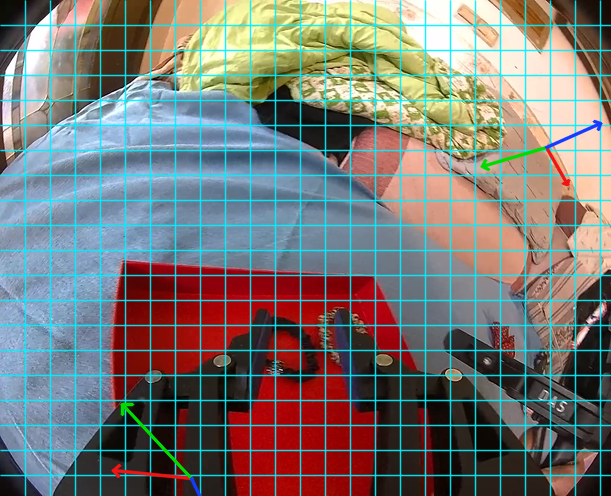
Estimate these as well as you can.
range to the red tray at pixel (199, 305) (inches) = 6.6
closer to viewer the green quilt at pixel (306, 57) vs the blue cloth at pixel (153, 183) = blue cloth
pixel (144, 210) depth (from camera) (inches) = 7.4
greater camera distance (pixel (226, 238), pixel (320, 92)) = pixel (320, 92)
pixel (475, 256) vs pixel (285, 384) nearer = pixel (285, 384)
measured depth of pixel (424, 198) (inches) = 19.6
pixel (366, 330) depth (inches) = 9.1
